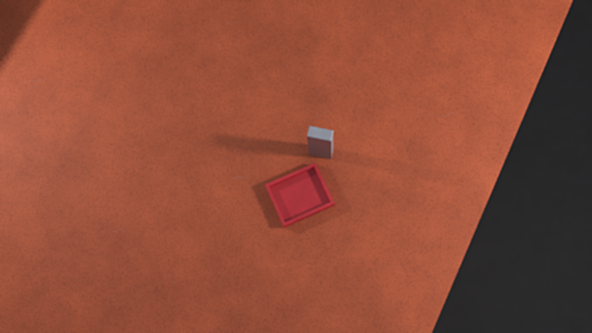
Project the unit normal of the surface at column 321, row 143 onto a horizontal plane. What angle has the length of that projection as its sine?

89°

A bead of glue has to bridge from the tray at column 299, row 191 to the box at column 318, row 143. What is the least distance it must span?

1 centimeter

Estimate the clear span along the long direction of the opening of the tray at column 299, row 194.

6 centimeters

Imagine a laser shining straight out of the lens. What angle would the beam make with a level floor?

74°

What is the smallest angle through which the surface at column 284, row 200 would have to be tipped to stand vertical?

90°

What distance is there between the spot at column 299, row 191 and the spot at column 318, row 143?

8 centimeters

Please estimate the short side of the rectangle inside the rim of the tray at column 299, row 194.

5 centimeters

